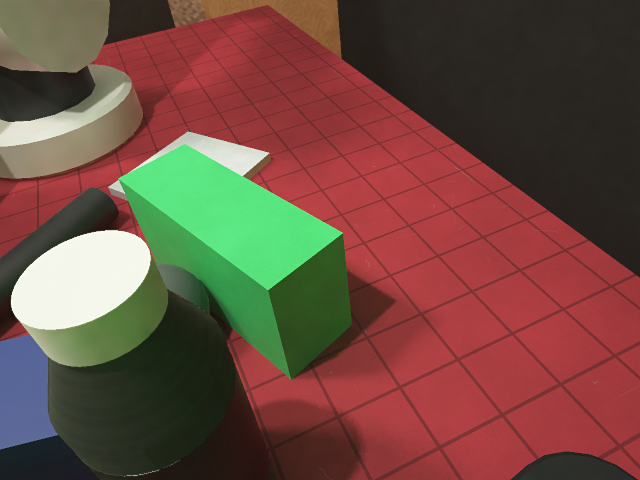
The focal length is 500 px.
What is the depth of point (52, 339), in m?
0.10
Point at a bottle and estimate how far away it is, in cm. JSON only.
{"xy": [136, 367], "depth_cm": 11.2}
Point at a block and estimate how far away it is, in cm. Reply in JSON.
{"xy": [246, 254], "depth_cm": 19.6}
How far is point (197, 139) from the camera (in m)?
0.38
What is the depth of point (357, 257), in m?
0.27
